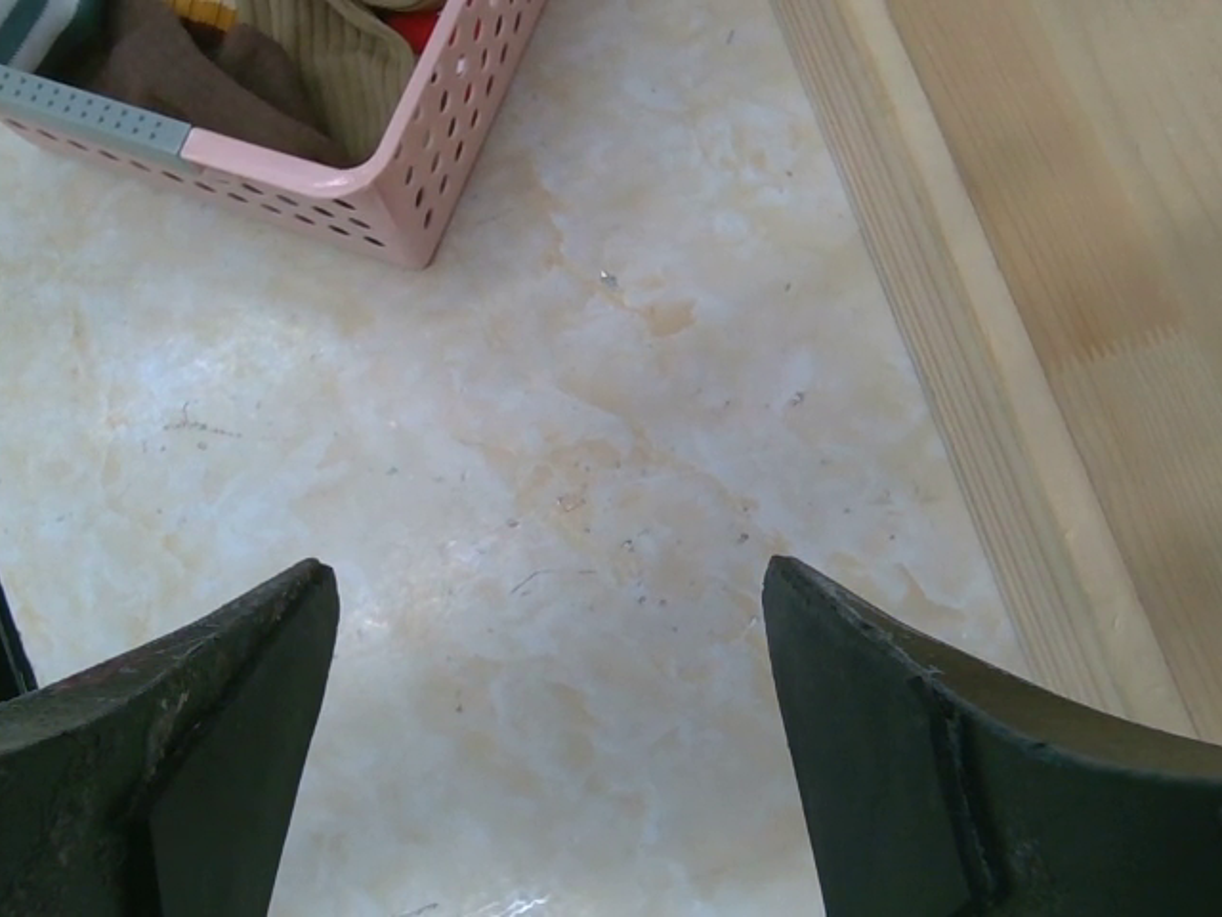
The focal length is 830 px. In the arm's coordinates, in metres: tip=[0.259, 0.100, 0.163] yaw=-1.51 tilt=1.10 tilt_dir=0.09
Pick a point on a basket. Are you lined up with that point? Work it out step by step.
Basket: pixel (377, 205)
Where the gripper would land, going straight down: (579, 616)
Gap right in the picture ~ -0.062 m
Gap up in the picture ~ 0.127 m
Picture right, in the arm's axes = (cos(yaw), sin(yaw)) = (cos(-1.51), sin(-1.51)) = (0.061, -0.998)
Picture up, in the arm's axes = (-sin(yaw), cos(yaw)) = (0.998, 0.061)
Move = gap right * picture right + gap up * picture up = -0.062 * (0.061, -0.998) + 0.127 * (0.998, 0.061) = (0.123, 0.070) m
Target = tip + move = (0.259, 0.100) + (0.123, 0.070) = (0.382, 0.170) m
Length of the move = sqrt(0.123**2 + 0.070**2) = 0.142 m
Lined up (within 0.02 m)? 0.142 >= 0.02, so no
